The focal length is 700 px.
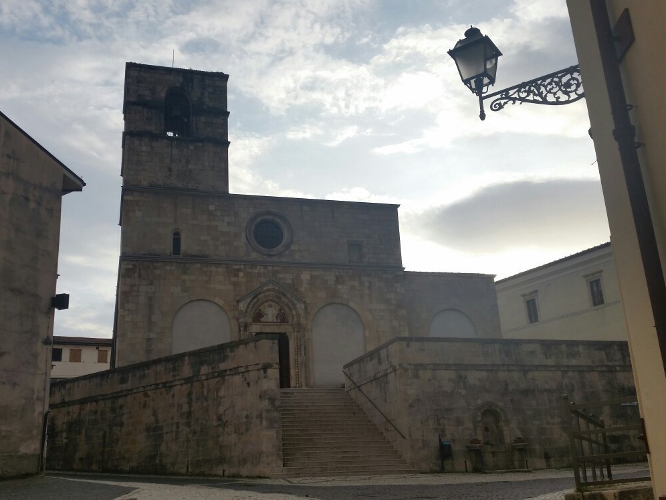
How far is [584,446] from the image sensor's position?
63.7 feet

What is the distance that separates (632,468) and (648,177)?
13.0 meters

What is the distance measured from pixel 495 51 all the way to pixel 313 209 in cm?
2096

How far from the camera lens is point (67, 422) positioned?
892 inches

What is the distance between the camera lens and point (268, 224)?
27596 mm

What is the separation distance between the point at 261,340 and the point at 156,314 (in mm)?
8237

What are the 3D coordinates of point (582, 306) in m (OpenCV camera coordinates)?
(11.11, 2.50, 31.25)

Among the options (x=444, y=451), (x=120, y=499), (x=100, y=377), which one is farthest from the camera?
(x=100, y=377)

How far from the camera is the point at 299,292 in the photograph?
26.7 metres

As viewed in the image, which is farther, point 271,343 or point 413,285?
point 413,285

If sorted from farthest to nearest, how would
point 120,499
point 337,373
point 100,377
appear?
point 337,373 > point 100,377 > point 120,499

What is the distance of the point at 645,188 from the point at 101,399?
19.2 meters

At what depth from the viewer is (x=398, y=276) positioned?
28.2m

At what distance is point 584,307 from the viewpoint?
3110 cm

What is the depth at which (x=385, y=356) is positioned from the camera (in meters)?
19.1

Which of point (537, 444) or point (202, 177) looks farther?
point (202, 177)

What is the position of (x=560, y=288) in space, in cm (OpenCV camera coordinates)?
(1053, 180, 3249)

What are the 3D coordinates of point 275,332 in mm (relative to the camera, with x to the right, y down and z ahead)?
(-2141, 3062, 25713)

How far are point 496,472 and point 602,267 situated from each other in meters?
16.1

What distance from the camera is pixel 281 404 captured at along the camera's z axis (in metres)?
20.0

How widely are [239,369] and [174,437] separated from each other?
2.92m

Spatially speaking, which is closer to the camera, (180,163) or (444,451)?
(444,451)

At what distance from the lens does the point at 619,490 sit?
26.2ft
